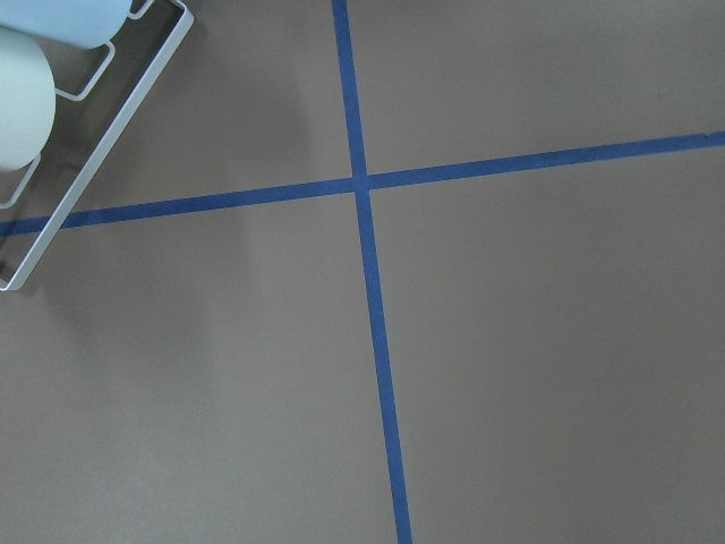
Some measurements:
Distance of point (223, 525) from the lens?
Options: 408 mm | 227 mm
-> 408 mm
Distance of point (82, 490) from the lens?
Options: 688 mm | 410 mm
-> 410 mm
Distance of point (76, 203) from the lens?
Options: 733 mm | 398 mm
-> 398 mm
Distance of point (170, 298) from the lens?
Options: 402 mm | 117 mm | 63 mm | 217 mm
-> 402 mm
